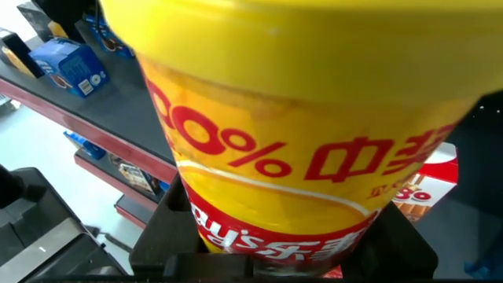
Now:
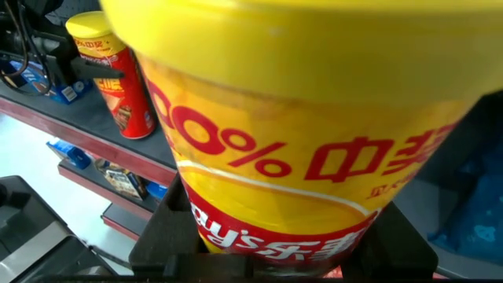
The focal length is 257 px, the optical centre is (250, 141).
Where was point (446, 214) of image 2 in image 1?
[487, 242]
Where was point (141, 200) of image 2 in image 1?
[154, 194]
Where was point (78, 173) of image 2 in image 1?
[93, 163]
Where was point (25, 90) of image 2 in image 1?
[43, 81]
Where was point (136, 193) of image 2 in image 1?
[149, 188]
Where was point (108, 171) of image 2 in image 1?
[122, 165]
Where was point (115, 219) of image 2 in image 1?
[128, 209]
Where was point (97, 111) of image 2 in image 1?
[113, 106]
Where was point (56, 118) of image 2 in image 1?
[72, 112]
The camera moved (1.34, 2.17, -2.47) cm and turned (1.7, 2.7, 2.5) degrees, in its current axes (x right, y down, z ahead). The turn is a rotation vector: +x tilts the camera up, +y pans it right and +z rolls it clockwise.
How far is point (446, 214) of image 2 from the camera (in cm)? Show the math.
Same point in image 1: (487, 242)
Lens distortion: small
Without the rotation = (487, 242) rotated by (-1.7, -2.7, -2.5) degrees = (472, 237)
Disparity in x = 472 − 446 = 26 px
Pixels from centre = 472 − 250 = 222 px
Depth = (focal length × move right − pixels from centre × move ahead) ÷ disparity = (257 × 1.34 − 222 × (-2.47)) ÷ 26 = (344.38 − (-548.34)) ÷ 26 = 892.72 ÷ 26 = 34.3 cm
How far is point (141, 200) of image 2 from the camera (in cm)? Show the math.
Same point in image 1: (154, 194)
Lens distortion: small
Without the rotation = (154, 194) rotated by (-1.7, -2.7, -2.5) degrees = (142, 208)
Disparity in y = 208 − 200 = 8 px, too small to triangulate
Depth ≈ 86.9 cm
